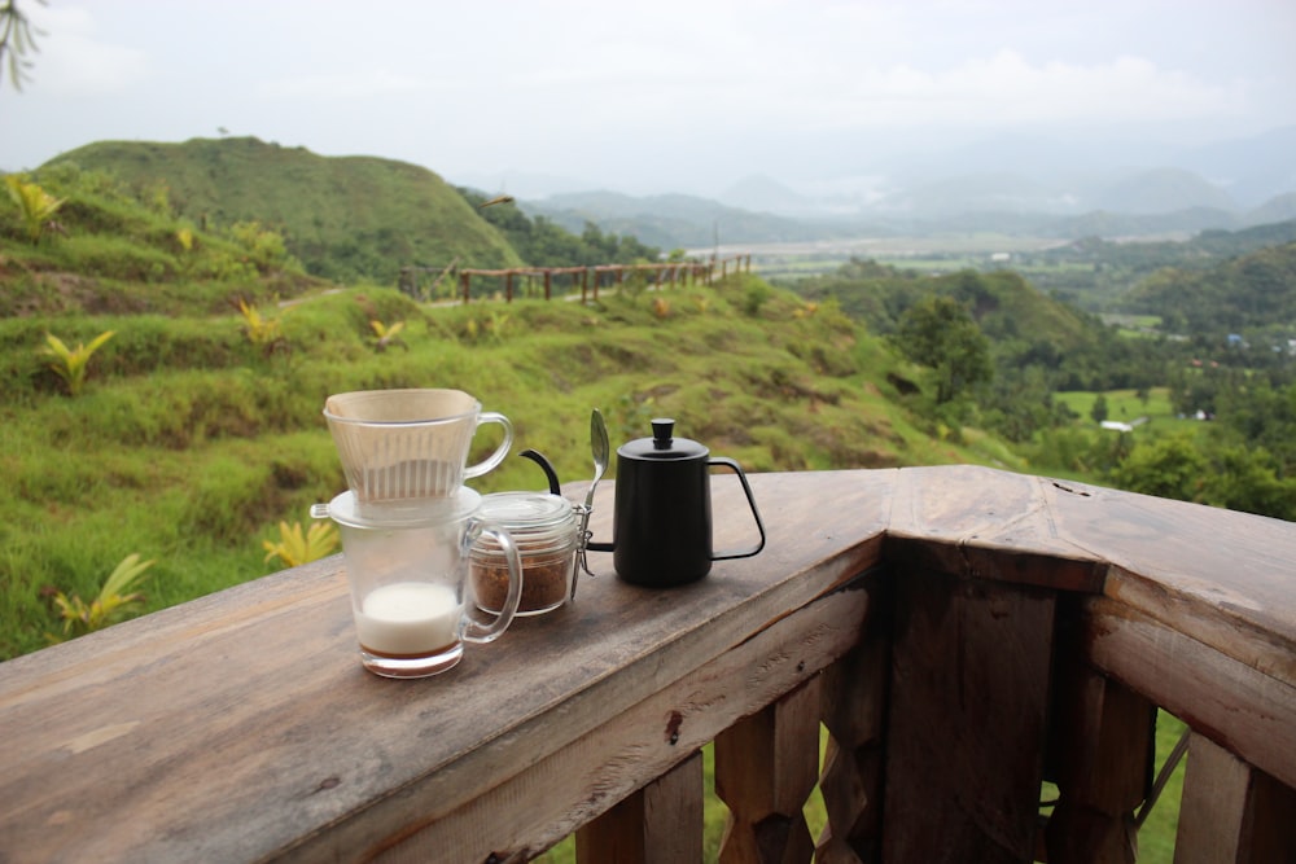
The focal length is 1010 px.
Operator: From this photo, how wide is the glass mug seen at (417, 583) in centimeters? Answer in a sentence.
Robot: Measured across, the glass mug seen at (417, 583) comes to 11.0 cm.
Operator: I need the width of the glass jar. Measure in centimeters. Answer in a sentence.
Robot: For the glass jar, the width is 8.5 cm.
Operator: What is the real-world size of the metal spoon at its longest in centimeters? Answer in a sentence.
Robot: Physically, the metal spoon is about 14.6 cm in length.
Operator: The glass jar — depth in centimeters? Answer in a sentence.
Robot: The camera depth at the glass jar is 69.4 cm.
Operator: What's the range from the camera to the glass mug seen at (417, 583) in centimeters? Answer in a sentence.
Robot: Seen from the camera, the glass mug seen at (417, 583) lies at a depth of 64.2 cm.
